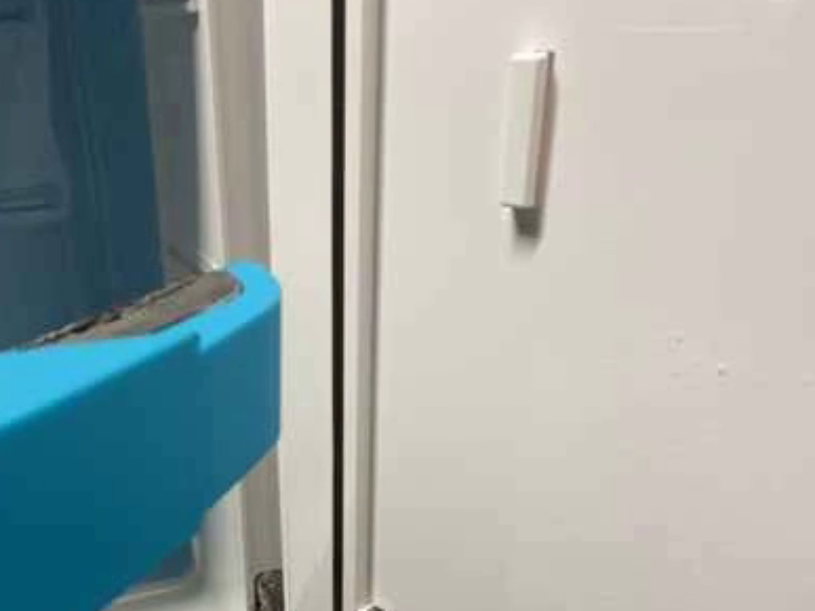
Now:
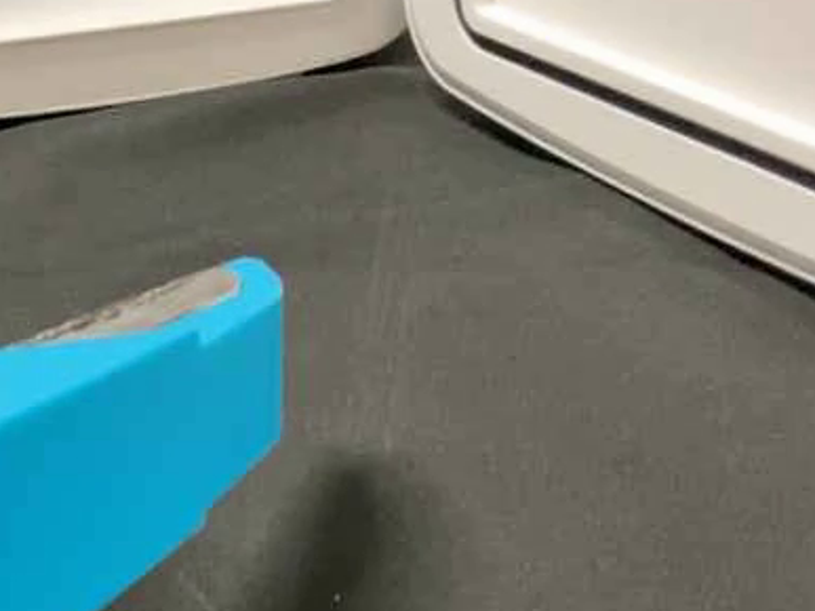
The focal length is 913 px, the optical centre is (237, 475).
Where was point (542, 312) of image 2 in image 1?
out of view
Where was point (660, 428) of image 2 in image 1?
out of view
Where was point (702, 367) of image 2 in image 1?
out of view
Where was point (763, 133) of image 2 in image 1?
out of view
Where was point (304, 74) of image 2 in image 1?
out of view
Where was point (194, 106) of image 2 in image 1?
out of view
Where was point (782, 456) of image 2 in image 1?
out of view
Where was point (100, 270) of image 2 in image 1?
out of view
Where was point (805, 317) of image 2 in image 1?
out of view
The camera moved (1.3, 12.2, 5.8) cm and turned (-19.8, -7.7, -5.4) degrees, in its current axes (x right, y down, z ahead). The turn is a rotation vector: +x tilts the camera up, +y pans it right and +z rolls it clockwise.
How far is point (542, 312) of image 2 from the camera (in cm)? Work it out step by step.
Same point in image 1: out of view, so can't triangulate
Estimated depth ≈ 24.6 cm
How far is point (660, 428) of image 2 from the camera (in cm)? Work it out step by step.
Same point in image 1: out of view, so can't triangulate
Estimated depth ≈ 21.5 cm
